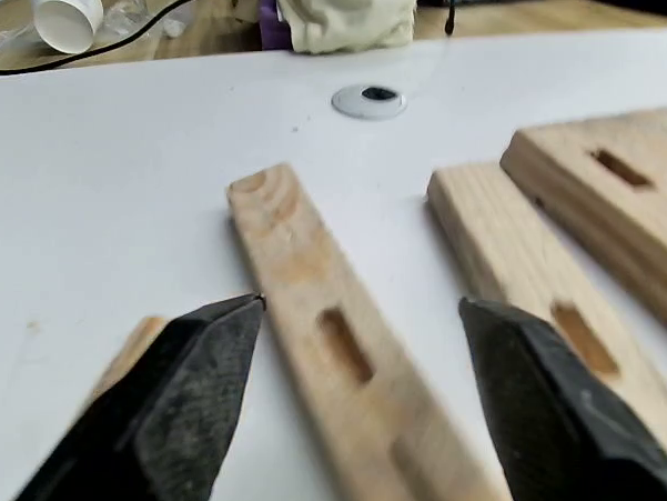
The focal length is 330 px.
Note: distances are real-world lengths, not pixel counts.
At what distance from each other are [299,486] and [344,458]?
0.018 m

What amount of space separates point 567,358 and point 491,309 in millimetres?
21

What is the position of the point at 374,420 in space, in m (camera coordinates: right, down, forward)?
(0.013, 0.053, 0.102)

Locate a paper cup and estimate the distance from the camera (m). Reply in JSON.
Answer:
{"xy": [64, 8], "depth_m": 0.364}

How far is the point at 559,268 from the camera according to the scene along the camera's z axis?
0.451ft

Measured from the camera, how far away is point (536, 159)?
0.182m

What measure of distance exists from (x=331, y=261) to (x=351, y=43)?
0.288 m

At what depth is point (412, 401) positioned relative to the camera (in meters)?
0.104

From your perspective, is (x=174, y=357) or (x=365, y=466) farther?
(x=365, y=466)

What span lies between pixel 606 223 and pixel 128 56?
0.453m

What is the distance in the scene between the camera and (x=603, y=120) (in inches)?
7.88

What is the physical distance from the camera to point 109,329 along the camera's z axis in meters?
0.141

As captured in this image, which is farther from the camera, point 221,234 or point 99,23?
point 99,23

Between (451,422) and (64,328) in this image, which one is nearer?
(451,422)

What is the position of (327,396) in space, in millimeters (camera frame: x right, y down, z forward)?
(-2, 48, 109)

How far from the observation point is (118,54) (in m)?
0.382

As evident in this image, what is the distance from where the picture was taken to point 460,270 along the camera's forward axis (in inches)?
6.23

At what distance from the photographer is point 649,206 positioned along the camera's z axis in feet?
0.487
